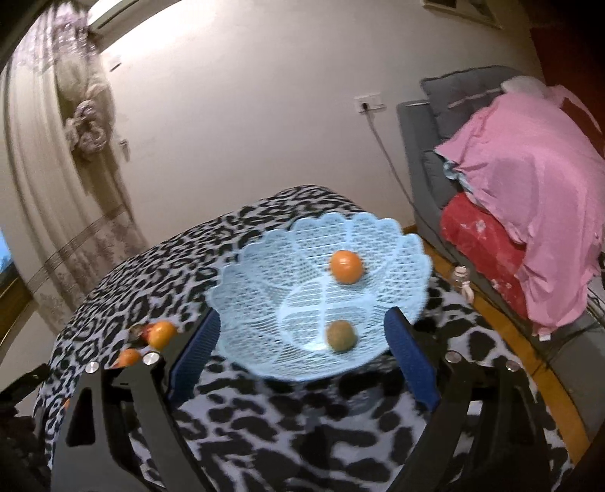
[request] Give the depth of pixel x=195, y=136 relative to the camera. (in centimetres)
[reply] Around 103.9 cm
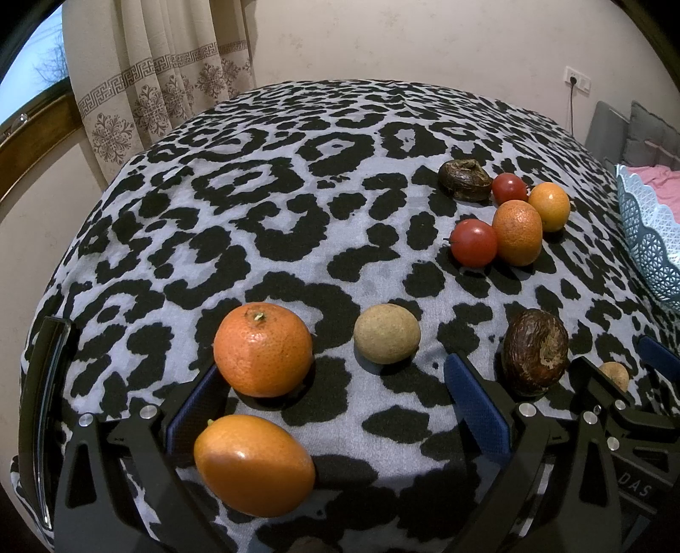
[request] Give the depth of pixel x=406, y=60 relative to the camera. (in centimetres)
[reply] Around 76.7 cm
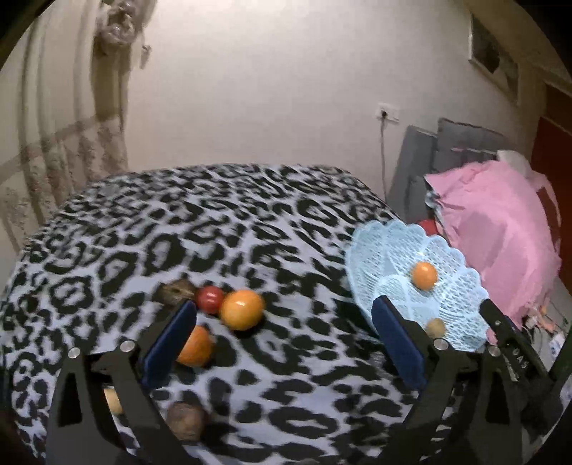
[request] Give the depth of pixel x=269, y=396 relative to the camera. (in centimetres)
[reply] Around 15.5 cm
